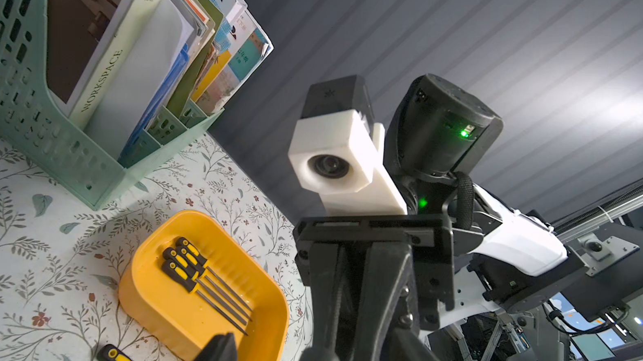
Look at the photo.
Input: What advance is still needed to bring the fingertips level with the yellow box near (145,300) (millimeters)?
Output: Measured along the approach axis, the fingertips are short of the yellow box near (145,300) by 157 mm.
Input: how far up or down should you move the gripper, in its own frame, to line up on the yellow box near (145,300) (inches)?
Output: The up/down move of the end effector in its own frame that lines it up with the yellow box near (145,300) is 5.9 in down.
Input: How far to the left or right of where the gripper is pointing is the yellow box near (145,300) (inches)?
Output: For the fingers to line up with the yellow box near (145,300), the hand should shift 7.1 in left.
